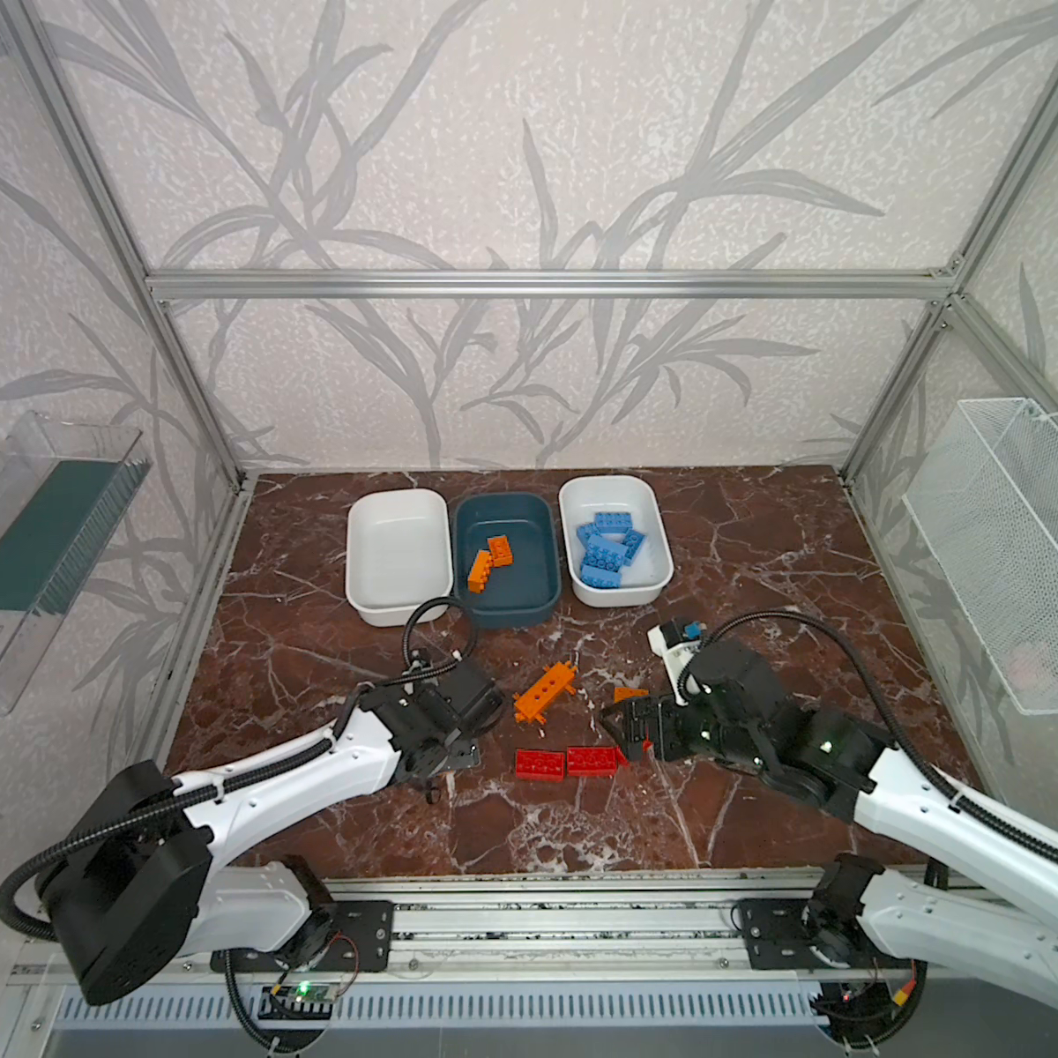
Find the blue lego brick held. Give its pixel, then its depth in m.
(614, 523), 1.131 m
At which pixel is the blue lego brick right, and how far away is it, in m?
(591, 537), 1.081 m
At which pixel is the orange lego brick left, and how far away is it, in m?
(480, 570), 1.051 m
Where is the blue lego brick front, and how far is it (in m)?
(631, 539), 1.104 m
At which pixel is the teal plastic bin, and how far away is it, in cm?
(516, 595), 107.6 cm
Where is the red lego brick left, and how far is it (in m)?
(532, 765), 0.868 m
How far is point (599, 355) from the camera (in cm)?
108.6
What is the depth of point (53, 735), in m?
0.804
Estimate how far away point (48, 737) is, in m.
0.795
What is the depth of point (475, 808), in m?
0.847
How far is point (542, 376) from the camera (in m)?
1.114
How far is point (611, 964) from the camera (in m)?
0.740
